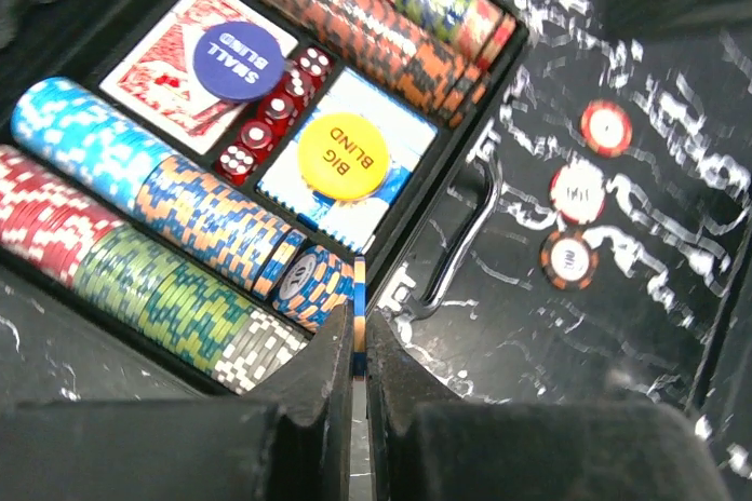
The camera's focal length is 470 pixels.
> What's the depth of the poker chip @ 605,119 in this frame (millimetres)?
332 millimetres.
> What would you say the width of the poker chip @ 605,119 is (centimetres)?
4.0 centimetres.
